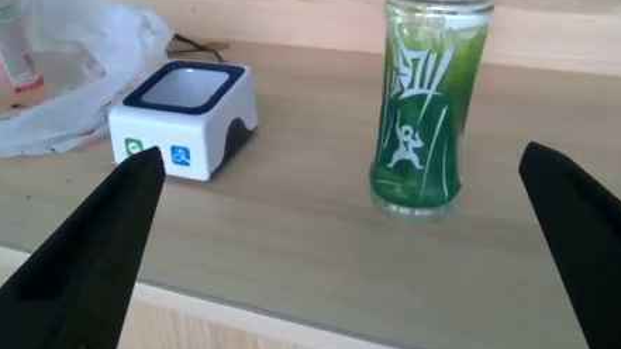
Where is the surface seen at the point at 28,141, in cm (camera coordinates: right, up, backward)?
(-25.2, 2.9, -41.5)

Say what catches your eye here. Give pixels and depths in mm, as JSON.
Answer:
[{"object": "green bottle", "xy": [428, 109], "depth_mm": 296}]

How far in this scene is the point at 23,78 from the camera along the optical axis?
0.52m

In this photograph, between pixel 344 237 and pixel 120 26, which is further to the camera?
pixel 120 26

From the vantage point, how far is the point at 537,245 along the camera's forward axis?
32.2cm

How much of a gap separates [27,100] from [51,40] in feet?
0.36

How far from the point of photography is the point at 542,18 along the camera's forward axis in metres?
0.57

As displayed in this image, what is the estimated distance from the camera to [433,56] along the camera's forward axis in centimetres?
27.6

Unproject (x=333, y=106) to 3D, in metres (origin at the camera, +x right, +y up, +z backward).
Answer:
(0.025, 0.074, -0.508)

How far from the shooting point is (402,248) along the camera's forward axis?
0.32 meters

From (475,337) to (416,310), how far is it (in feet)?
0.12

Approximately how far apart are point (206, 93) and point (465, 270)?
259mm

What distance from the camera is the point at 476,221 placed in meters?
0.34

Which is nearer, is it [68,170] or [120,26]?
[68,170]

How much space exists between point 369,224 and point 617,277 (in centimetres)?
25.7

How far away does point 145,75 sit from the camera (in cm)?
51.0

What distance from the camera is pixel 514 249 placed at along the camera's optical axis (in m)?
0.32

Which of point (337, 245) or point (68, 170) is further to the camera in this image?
point (68, 170)
